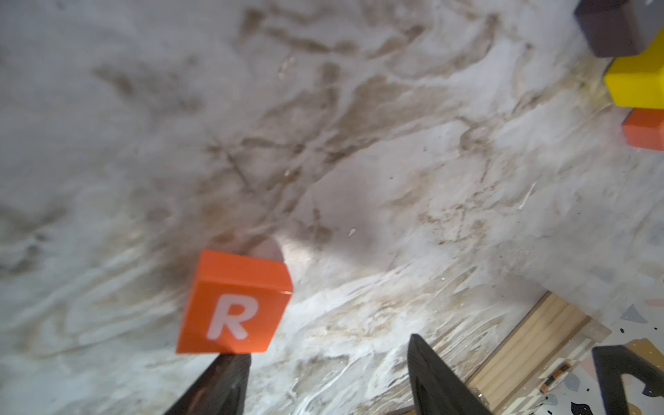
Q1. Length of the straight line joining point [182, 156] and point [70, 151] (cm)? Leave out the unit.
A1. 2.3

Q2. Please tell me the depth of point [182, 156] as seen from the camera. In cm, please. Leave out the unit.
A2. 6.3

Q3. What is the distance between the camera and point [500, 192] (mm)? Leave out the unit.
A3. 121

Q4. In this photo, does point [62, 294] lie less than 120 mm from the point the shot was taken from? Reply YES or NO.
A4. YES

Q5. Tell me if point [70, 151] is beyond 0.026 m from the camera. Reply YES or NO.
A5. YES

